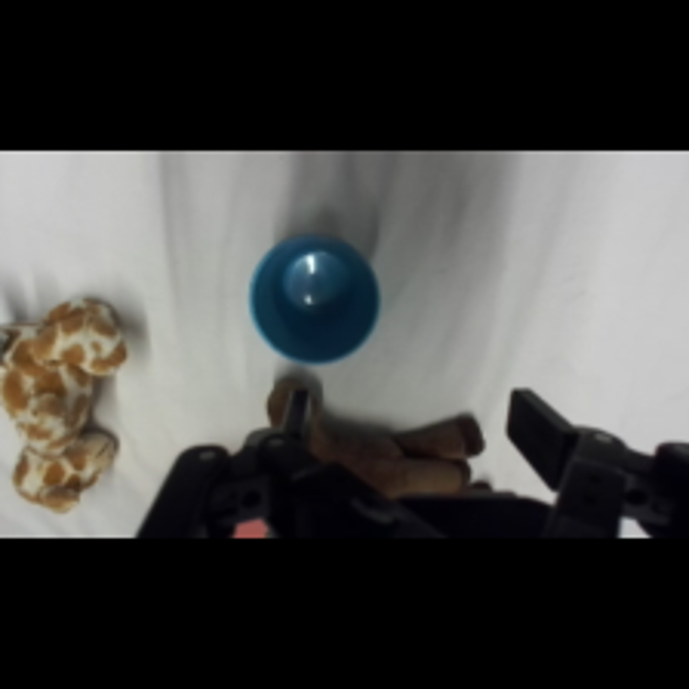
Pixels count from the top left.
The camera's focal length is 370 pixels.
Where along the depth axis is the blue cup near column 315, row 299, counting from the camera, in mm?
About 292 mm.
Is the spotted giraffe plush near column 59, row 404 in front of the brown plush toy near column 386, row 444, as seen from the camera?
Yes.
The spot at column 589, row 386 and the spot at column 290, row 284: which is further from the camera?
The spot at column 589, row 386.
